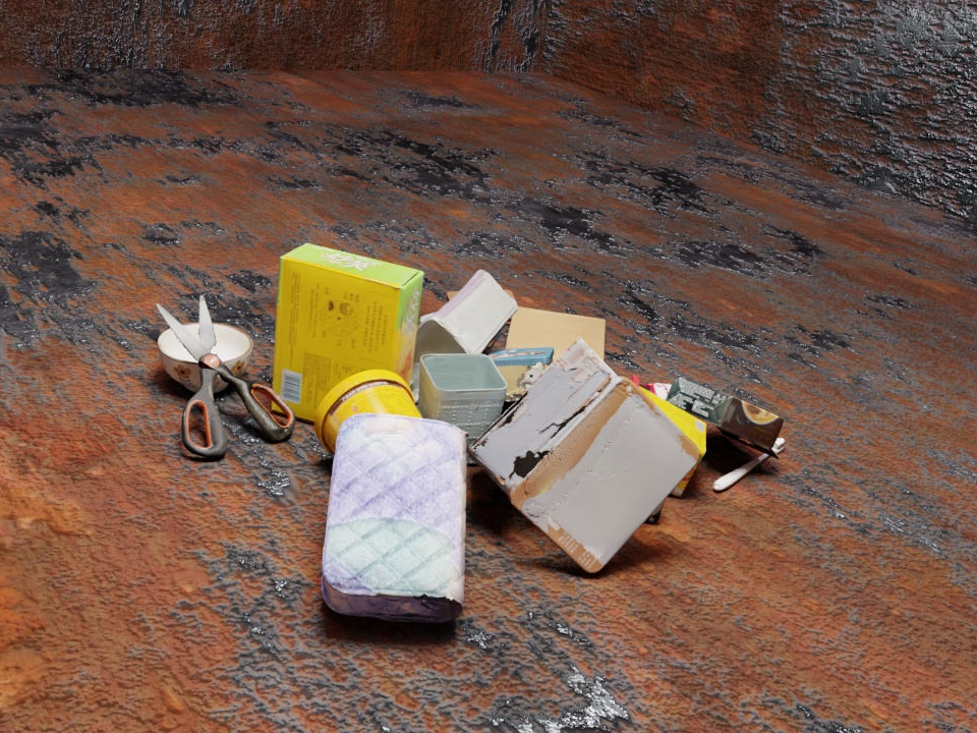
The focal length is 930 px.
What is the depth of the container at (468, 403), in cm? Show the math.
Edge pixels: (418, 398), (505, 398)
Actual size: about 10.5 cm
Size in the image = 505 - 418 = 87 px
Depth = focal length * actual size / size in the image = 930 * 10.5 / 87 = 112.2 cm
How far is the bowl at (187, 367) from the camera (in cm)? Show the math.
Edge pixels: (157, 347), (252, 347)
Actual size: about 12.0 cm
Size in the image = 252 - 157 = 95 px
Depth = focal length * actual size / size in the image = 930 * 12.0 / 95 = 117.5 cm
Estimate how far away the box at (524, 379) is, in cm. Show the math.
Edge pixels: (489, 356), (553, 356)
Actual size: about 8.5 cm
Size in the image = 553 - 489 = 64 px
Depth = focal length * actual size / size in the image = 930 * 8.5 / 64 = 123.5 cm
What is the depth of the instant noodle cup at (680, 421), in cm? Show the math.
Edge pixels: (642, 387), (677, 497)
Actual size: about 14.1 cm
Size in the image = sqrt((677 - 642)^2 + (497 - 387)^2) = 115 px
Depth = focal length * actual size / size in the image = 930 * 14.1 / 115 = 114.0 cm
